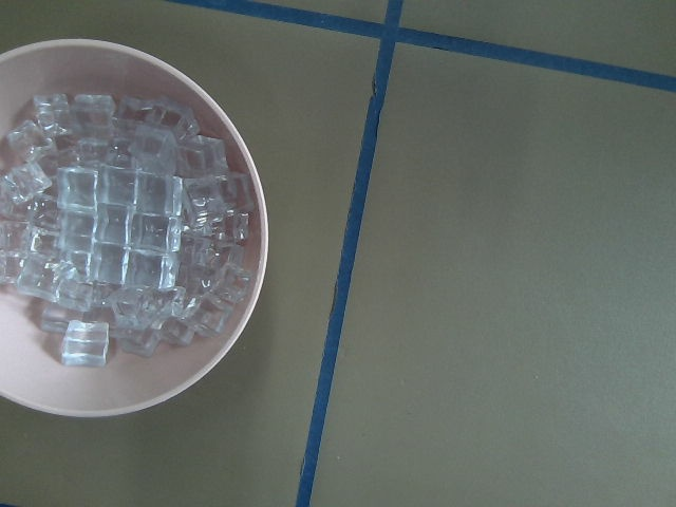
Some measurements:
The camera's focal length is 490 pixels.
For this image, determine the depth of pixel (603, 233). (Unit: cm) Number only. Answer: 34.8
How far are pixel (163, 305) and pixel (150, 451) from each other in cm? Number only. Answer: 13.3
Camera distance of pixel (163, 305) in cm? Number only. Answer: 31.0
